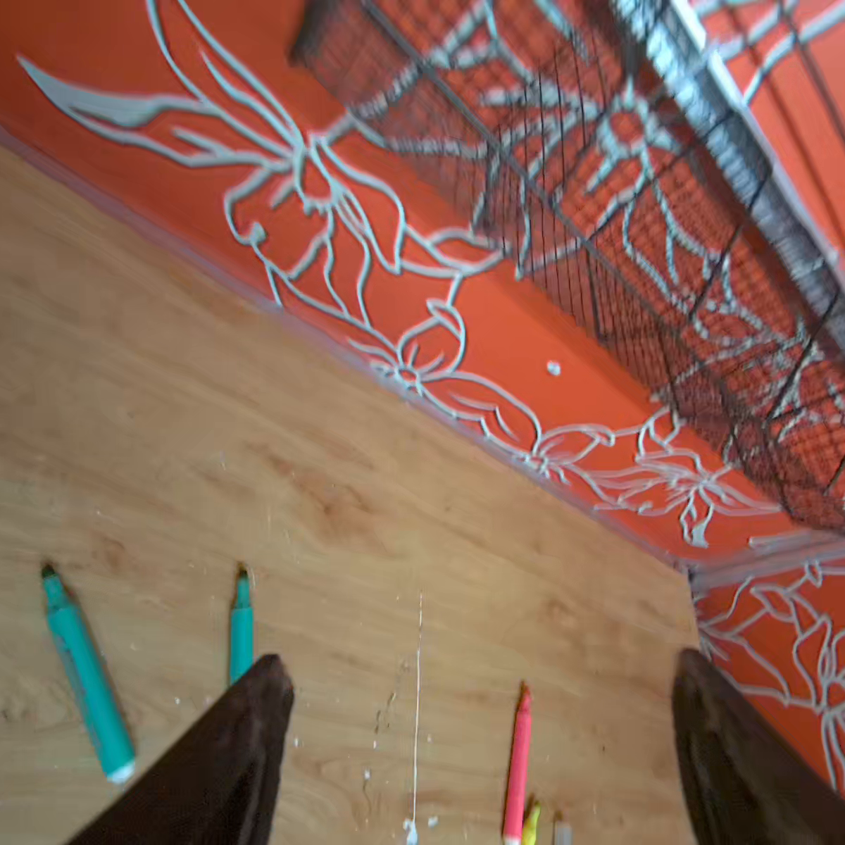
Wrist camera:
If x increases rightward in the image, is the image x of the teal pen seen at (103, 717) minus the image x of the pink pen seen at (515, 799) negative or positive? Format: JSON
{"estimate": "negative"}
After mirroring the image left-to-right, on which side of the gripper, left or right, would the teal pen seen at (103, 717) sit? Format: JSON
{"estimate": "right"}
Switching sharp focus from the teal pen seen at (103, 717) to the pink pen seen at (515, 799), should the focus distance move nearer or farther? Format: JSON
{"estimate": "farther"}
If a cord tied at the lens exactly reached the pink pen seen at (515, 799), would it be too short for the teal pen seen at (103, 717)? Format: JSON
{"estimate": "no"}
